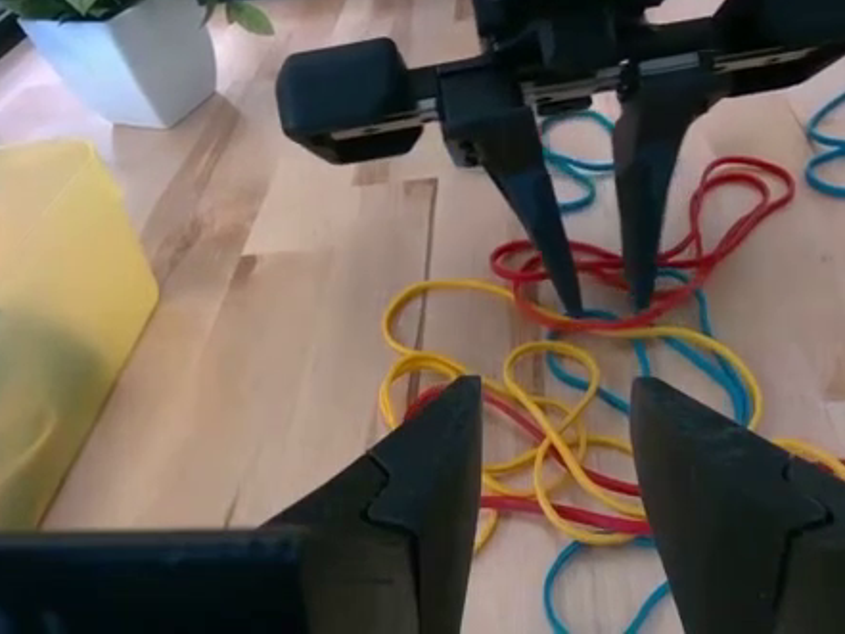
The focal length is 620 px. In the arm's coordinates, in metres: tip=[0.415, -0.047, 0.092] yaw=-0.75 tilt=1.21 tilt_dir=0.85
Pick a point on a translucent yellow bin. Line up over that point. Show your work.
Translucent yellow bin: pixel (43, 295)
Where the gripper would land: (567, 597)
Gap right in the picture ≈ -0.160 m
Gap up in the picture ≈ 0.076 m
Picture right, in the arm's axes = (cos(yaw), sin(yaw)) = (cos(-0.75), sin(-0.75)) = (0.732, -0.682)
Picture up, in the arm's axes = (-sin(yaw), cos(yaw)) = (0.682, 0.732)
Move = gap right * picture right + gap up * picture up = -0.160 * (0.732, -0.682) + 0.076 * (0.682, 0.732) = (-0.065, 0.165) m
Goal = tip + move = (0.415, -0.047) + (-0.065, 0.165) = (0.350, 0.118) m
Length of the move = sqrt((-0.065)^2 + 0.165^2) = 0.177 m
Lined up before the move (within 0.02 m)? 0.177 >= 0.02, so no
